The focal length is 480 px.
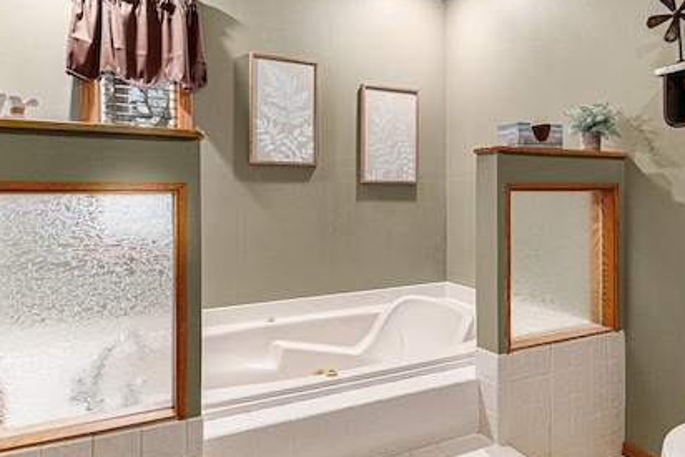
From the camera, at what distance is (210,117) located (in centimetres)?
274

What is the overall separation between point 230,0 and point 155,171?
1.72 metres

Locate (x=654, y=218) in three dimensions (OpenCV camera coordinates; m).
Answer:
(1.42, -0.05, 2.17)

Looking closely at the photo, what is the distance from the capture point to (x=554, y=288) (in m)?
2.27

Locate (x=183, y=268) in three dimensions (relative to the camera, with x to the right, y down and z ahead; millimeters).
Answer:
(-495, 122, 1536)

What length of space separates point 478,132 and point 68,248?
8.12 ft

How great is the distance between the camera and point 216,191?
9.10 ft

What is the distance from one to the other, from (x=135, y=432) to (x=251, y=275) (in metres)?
1.44

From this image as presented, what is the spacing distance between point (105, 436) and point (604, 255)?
2194 millimetres

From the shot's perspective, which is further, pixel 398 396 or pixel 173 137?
pixel 398 396

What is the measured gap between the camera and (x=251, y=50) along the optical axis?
2805 mm

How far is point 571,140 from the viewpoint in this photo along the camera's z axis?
258 centimetres

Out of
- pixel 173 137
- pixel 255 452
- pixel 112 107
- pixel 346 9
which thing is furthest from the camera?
pixel 346 9

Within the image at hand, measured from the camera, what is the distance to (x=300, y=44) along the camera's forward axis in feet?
9.58

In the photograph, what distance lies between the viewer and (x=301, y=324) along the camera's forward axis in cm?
288

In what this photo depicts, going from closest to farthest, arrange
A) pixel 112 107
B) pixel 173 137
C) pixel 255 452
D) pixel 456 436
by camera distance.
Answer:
pixel 173 137 < pixel 255 452 < pixel 456 436 < pixel 112 107

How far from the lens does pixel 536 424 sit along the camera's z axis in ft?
6.91

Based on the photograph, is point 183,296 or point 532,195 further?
point 532,195

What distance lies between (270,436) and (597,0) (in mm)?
2480

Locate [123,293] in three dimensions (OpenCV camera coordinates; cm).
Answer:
(-67, 20, 153)

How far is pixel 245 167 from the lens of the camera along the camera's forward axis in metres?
2.83

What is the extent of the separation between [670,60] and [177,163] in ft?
6.85

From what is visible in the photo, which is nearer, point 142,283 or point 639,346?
point 142,283
